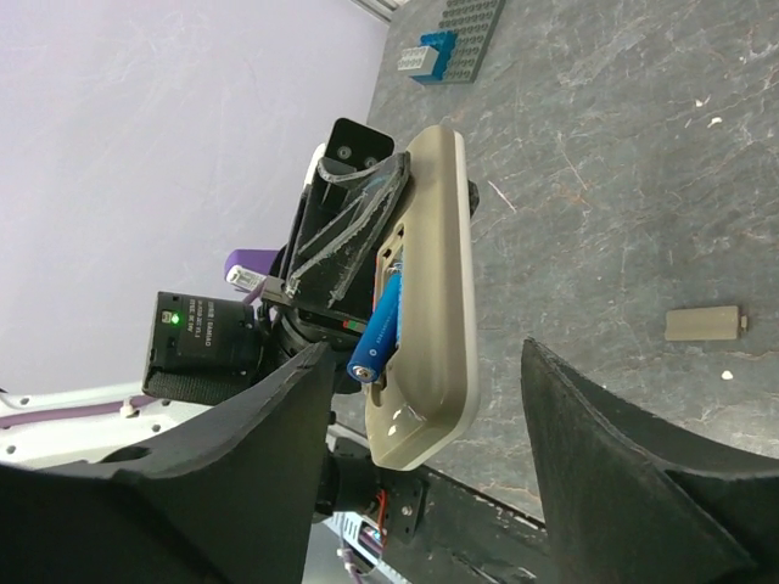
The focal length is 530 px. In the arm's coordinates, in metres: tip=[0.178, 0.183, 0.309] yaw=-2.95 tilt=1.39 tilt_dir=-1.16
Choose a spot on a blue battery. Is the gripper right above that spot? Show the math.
Blue battery: at (374, 349)
Going straight down, the gripper lands at: (429, 354)
Error right in the picture ≈ -0.023 m
Error up in the picture ≈ 0.007 m
Picture right, in the arm's axes = (cos(yaw), sin(yaw)) = (cos(-2.95), sin(-2.95)) = (-0.982, -0.190)
Picture up, in the arm's axes = (-sin(yaw), cos(yaw)) = (0.190, -0.982)
Move = error right * picture right + error up * picture up = -0.023 * (-0.982, -0.190) + 0.007 * (0.190, -0.982) = (0.024, -0.003) m
New position = tip + move = (0.178, 0.183) + (0.024, -0.003) = (0.202, 0.180) m
Distance to move = sqrt(0.024^2 + (-0.003)^2) = 0.024 m
Lined up (within 0.02 m)? 0.024 >= 0.02, so no
